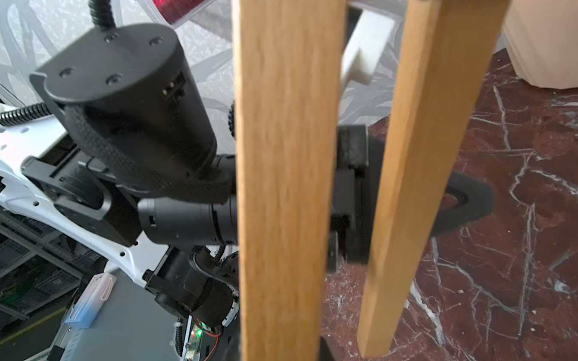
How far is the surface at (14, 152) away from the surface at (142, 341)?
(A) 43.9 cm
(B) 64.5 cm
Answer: A
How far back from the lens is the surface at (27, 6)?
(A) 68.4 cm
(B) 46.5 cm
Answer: B
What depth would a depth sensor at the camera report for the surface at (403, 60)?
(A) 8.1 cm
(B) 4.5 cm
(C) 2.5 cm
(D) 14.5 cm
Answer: A
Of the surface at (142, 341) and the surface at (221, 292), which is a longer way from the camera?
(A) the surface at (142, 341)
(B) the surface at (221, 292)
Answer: A
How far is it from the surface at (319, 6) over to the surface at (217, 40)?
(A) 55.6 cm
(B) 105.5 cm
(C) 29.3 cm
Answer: A
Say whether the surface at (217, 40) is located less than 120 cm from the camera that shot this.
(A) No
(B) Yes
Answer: B
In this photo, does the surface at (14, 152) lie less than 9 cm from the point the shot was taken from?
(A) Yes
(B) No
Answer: B
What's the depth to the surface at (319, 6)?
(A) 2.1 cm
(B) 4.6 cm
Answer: B
